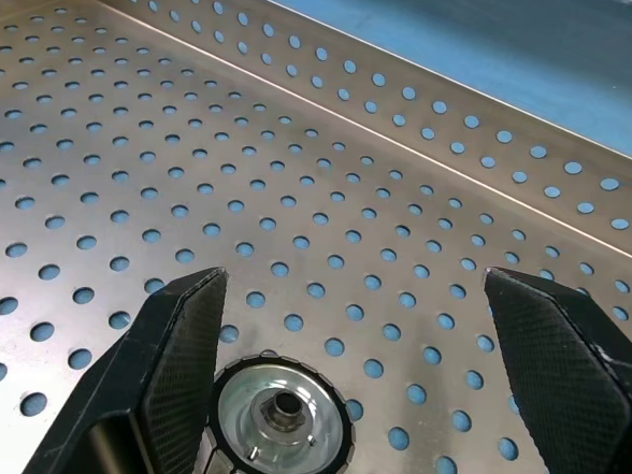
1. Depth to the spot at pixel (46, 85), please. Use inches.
I'd estimate 8.0 in.
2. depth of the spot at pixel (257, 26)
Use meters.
It's about 0.217 m away.
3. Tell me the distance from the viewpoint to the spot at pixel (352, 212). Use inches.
About 7.3 in from the camera.
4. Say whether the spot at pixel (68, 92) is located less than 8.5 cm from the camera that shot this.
No
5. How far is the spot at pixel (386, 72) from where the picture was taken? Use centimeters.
Looks like 20.2 cm.
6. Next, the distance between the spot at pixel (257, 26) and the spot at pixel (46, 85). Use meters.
Straight line: 0.109 m.
